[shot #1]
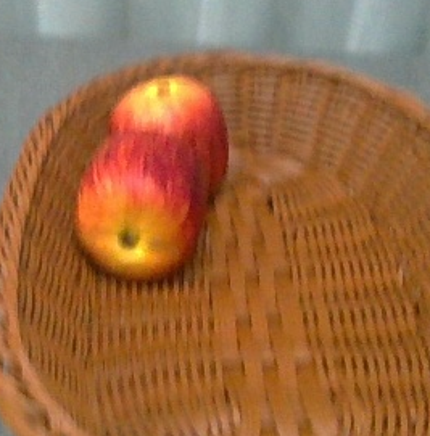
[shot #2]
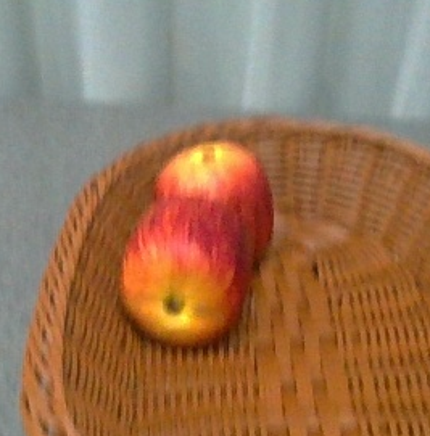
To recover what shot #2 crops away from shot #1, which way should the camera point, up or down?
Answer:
down
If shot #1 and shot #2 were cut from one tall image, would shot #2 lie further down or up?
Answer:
up
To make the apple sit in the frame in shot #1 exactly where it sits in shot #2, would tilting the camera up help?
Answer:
yes
